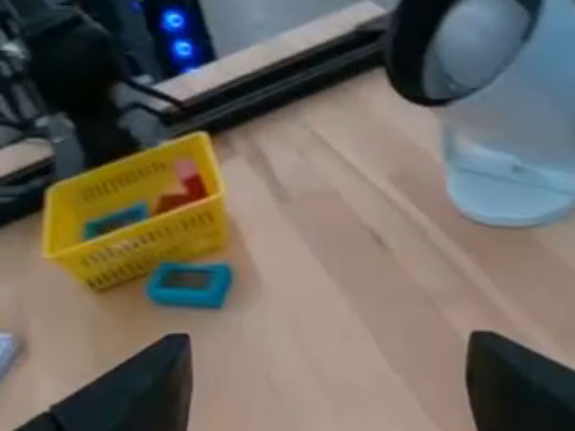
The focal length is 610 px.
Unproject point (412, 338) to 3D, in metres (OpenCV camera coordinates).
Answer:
(0.082, 0.081, 0.396)

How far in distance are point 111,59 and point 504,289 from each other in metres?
0.418

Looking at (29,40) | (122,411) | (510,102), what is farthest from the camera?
(29,40)

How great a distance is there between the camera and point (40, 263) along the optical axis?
562 millimetres

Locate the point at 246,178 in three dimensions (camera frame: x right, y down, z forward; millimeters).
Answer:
(-40, -34, 590)

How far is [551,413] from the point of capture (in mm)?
77

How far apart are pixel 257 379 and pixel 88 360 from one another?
0.139 meters

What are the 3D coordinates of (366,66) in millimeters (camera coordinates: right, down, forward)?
(89, -168, 706)

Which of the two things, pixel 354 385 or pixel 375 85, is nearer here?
pixel 354 385

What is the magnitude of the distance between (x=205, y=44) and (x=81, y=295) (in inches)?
88.92

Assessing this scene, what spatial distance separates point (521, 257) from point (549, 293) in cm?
3.7

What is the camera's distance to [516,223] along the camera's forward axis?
0.452m

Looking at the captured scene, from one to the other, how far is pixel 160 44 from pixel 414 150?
7.023 feet

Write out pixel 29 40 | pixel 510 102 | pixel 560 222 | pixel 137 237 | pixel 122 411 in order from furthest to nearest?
pixel 29 40 → pixel 137 237 → pixel 560 222 → pixel 510 102 → pixel 122 411

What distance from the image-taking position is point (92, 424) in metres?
0.069

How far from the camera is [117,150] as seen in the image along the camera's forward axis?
24.33 inches

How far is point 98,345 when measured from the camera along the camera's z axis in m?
0.459

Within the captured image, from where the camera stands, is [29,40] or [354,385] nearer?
[354,385]

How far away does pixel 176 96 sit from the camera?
75.9 cm

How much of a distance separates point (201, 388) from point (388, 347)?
5.06 inches

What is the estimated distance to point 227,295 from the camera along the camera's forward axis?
0.470 meters

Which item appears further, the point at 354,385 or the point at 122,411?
the point at 354,385

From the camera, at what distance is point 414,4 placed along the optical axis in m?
0.419
